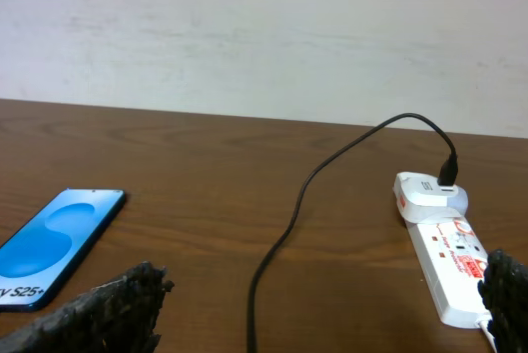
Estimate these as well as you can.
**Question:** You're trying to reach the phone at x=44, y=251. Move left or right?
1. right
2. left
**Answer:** 2.

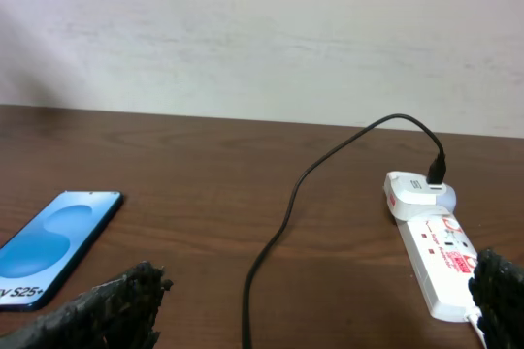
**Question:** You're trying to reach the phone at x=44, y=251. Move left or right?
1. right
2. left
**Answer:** 2.

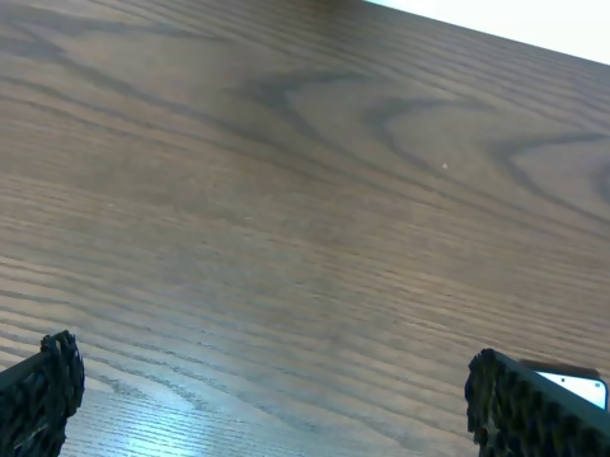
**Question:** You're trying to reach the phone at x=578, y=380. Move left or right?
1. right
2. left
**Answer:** 1.

